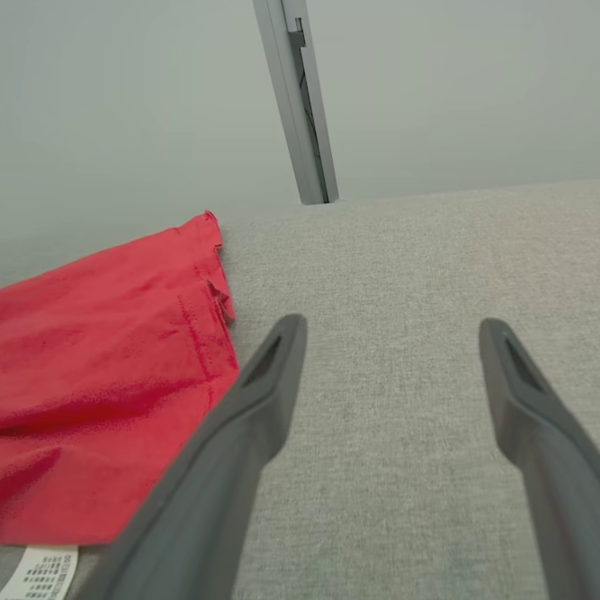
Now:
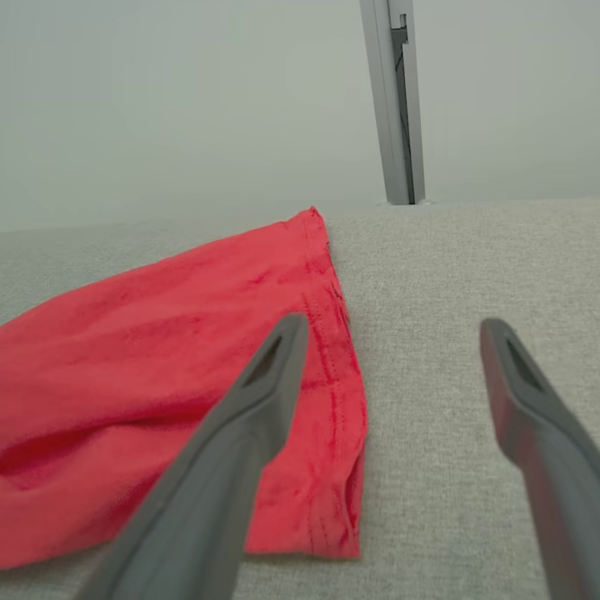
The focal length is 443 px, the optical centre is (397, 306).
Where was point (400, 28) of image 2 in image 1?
[297, 32]
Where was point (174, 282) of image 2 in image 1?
[57, 294]
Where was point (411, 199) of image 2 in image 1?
[325, 198]
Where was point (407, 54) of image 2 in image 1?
[307, 57]
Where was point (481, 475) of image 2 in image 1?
[346, 447]
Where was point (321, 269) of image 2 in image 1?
[210, 271]
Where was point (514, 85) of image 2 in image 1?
[413, 86]
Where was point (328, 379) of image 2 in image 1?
[207, 376]
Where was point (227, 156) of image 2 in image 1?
[131, 165]
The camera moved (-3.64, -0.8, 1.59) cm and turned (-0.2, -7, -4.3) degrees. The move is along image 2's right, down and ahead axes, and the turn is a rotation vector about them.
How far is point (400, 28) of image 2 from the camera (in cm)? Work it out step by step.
Match in image 1: (297, 32)
Lens distortion: small
With the camera's turn undone = (297, 32) rotated by (0.2, 7, 4.3) degrees = (373, 30)
Disparity in x = 373 - 400 = -27 px
Pixels from centre = 373 - 397 = -24 px
Depth = (focal length · move right - pixels from centre · move ahead) / disparity = (443 · (-3.64) - (-24) · 1.59) / (-27) = (-1612.52 - (-38.16)) / (-27) = -1574.36 / (-27) = 58.3 cm
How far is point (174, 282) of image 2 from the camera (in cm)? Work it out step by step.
Match in image 1: (57, 294)
Lens distortion: too large to triangulate
Depth ≈ 29.2 cm
